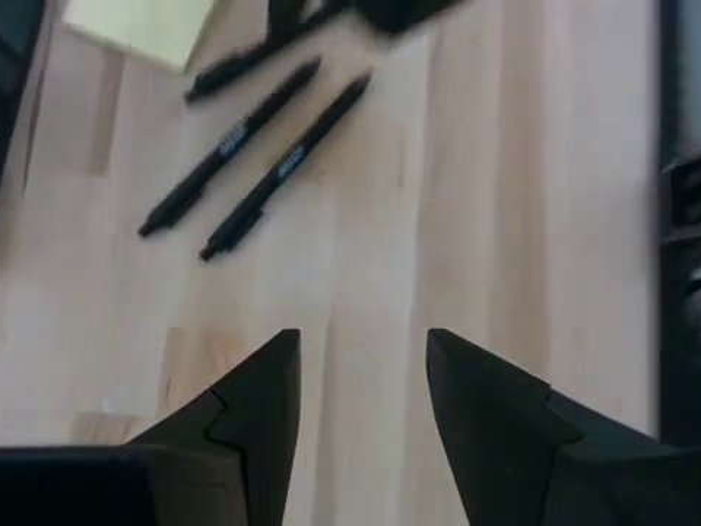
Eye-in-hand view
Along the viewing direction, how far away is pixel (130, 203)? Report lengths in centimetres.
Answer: Approximately 25.7 cm.
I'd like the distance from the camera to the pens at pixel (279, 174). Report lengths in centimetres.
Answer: Maybe 26.2 cm.
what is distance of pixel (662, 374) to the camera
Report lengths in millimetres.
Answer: Close to 280 mm.
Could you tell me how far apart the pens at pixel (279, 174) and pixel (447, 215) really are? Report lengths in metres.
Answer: The distance is about 0.099 m.
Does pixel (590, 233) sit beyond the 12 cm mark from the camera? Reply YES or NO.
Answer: YES
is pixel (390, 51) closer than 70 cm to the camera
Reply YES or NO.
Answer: YES
